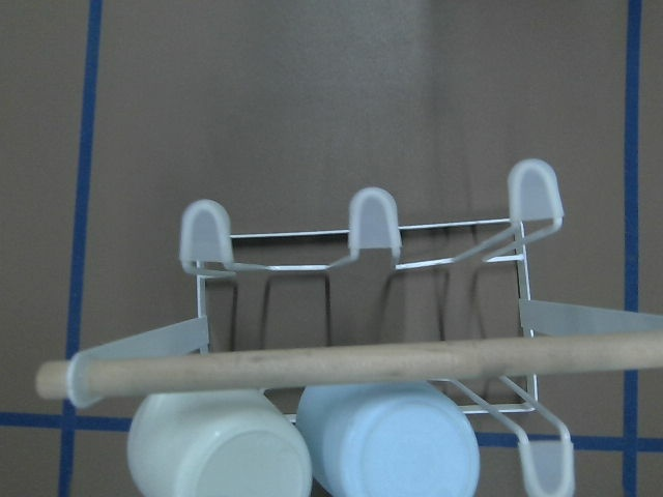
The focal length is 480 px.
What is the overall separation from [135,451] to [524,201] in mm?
209

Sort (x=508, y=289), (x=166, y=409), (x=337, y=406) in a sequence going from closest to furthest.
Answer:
(x=337, y=406)
(x=166, y=409)
(x=508, y=289)

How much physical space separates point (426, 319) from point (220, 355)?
19.9cm

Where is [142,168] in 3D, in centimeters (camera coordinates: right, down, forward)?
(-14.0, -5.8, 35.3)

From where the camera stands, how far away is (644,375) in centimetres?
33.6

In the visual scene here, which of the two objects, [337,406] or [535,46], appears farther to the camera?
[535,46]

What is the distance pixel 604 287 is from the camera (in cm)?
33.9

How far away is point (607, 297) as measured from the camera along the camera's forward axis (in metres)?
0.339

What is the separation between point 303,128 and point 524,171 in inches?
7.75

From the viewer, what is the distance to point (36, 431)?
13.58 inches

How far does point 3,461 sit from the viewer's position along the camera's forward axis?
1.130 ft

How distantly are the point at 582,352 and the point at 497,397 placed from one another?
0.184 m

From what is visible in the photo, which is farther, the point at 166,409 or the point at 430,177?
the point at 430,177

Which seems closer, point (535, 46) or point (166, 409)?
point (166, 409)

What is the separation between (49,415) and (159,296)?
0.117 metres

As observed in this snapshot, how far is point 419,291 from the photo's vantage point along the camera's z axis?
0.342 m

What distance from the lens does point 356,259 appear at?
34.4 centimetres

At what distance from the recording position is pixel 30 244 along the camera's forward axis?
0.352m

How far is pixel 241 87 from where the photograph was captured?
0.354m

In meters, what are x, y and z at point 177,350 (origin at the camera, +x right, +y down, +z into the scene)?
(-0.087, 0.058, 0.269)

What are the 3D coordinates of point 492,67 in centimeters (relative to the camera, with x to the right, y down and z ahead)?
(11.7, -13.1, 35.0)

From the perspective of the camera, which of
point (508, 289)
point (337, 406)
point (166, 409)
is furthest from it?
point (508, 289)

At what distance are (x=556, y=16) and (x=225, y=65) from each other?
24.6 centimetres
